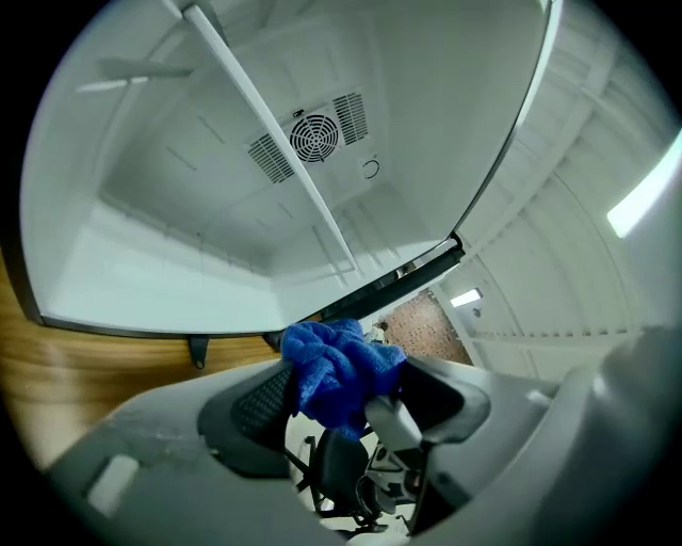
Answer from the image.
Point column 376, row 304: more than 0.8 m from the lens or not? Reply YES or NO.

NO

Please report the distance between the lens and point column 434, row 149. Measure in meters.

0.186 m

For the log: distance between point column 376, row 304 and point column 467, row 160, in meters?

0.283 m

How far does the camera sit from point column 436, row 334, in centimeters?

332.8 cm

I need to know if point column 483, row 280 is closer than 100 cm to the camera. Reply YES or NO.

NO

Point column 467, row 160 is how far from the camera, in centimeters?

14.7 cm

